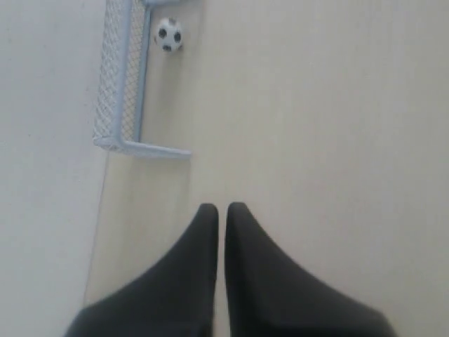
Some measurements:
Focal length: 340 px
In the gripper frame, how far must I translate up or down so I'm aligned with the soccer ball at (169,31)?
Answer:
Up 62 millimetres
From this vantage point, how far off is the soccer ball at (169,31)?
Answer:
450 millimetres
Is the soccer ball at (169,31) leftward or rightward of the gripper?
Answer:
Left
